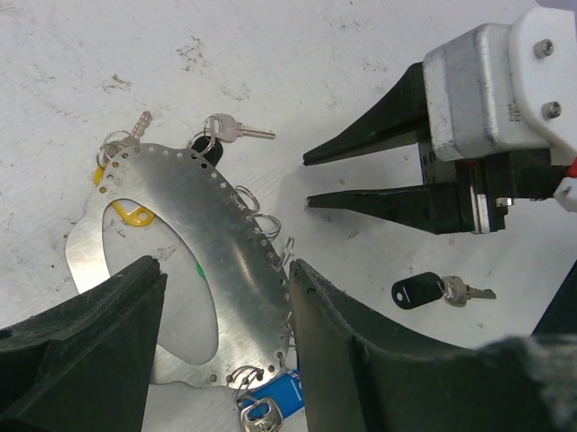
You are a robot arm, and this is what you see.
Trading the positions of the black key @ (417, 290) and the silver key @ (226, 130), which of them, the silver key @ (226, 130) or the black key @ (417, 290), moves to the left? the black key
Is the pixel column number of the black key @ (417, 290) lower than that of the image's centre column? no
